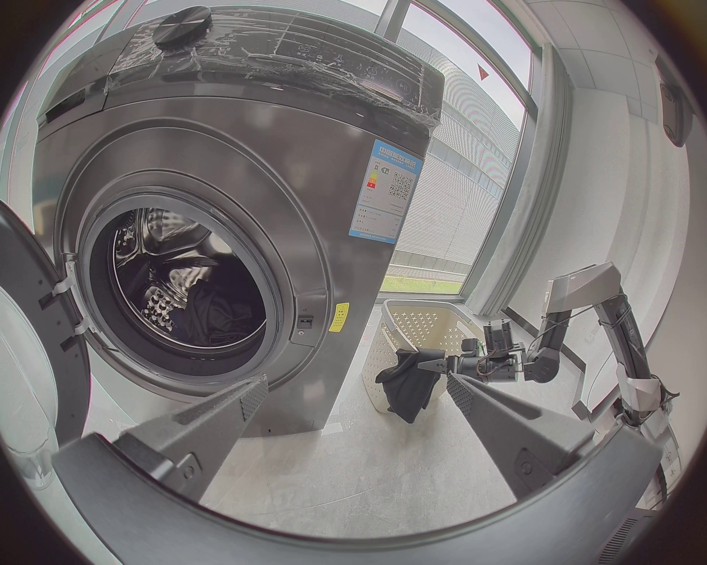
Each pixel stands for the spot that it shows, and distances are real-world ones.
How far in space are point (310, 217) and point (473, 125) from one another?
1555 mm

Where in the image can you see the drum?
(147, 244)

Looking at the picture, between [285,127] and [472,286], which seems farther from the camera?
[472,286]

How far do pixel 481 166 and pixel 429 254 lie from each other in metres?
0.81

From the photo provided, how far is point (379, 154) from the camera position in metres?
0.18

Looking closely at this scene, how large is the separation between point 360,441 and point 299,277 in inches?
23.04

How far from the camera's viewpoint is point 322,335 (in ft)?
0.94

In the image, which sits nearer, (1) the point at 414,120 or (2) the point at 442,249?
(1) the point at 414,120

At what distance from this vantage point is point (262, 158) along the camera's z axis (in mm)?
149

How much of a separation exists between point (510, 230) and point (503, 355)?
4.742 feet

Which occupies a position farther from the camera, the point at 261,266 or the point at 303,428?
the point at 303,428

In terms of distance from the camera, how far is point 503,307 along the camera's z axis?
68.98 inches

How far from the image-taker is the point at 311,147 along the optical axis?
0.16 meters

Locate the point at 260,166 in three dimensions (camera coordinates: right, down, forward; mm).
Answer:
(-88, -109, 153)

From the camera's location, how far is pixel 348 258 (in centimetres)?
23.1

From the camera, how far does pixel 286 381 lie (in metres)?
0.32

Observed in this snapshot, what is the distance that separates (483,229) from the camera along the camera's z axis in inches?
57.21

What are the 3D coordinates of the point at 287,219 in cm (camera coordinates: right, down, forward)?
(-7.0, -6.7, 19.0)
